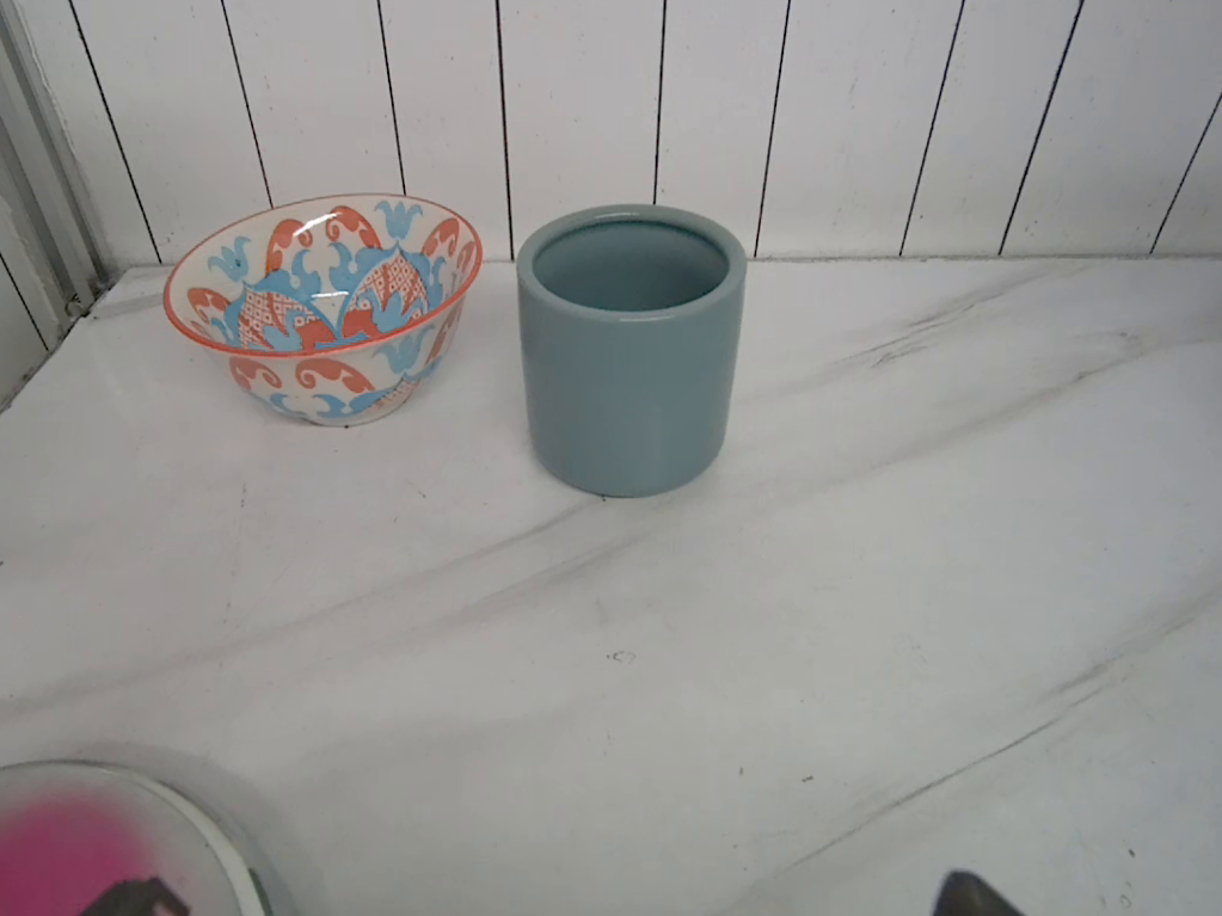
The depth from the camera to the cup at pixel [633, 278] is 28.8 cm.
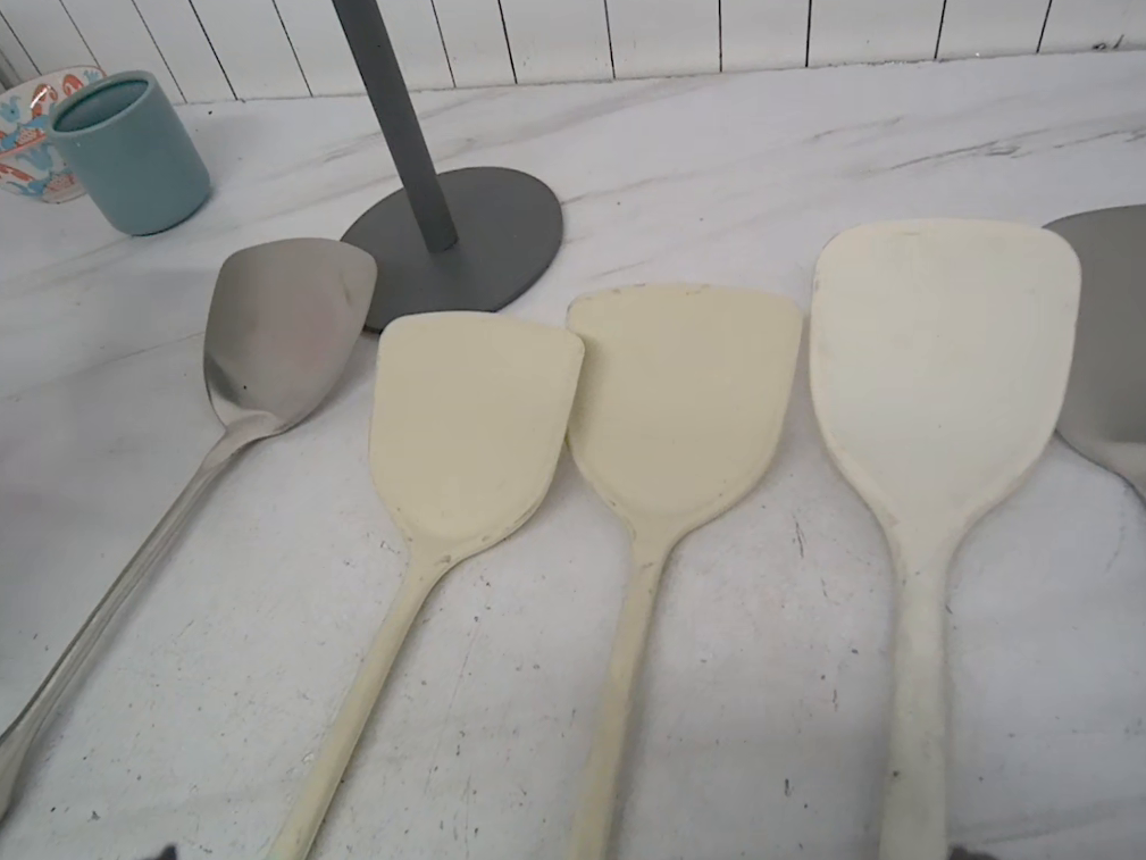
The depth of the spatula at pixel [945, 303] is 28.8 cm.
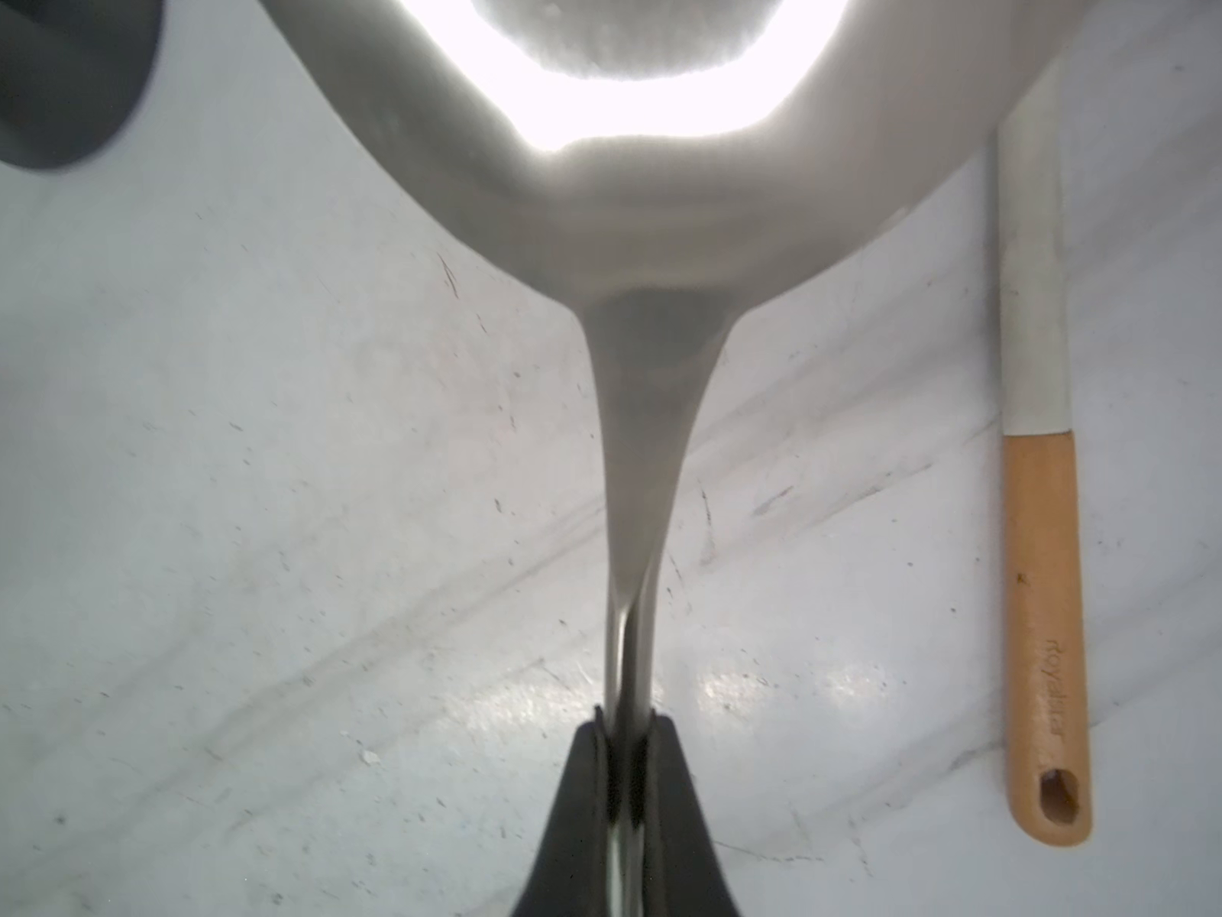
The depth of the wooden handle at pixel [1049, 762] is 15.7 cm.
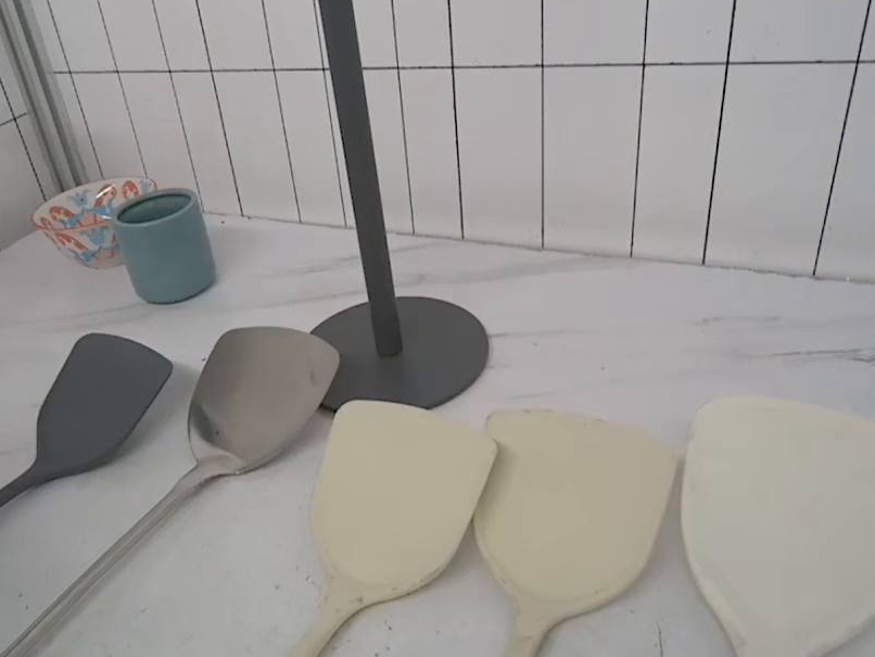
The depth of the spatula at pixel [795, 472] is 33.9 cm.
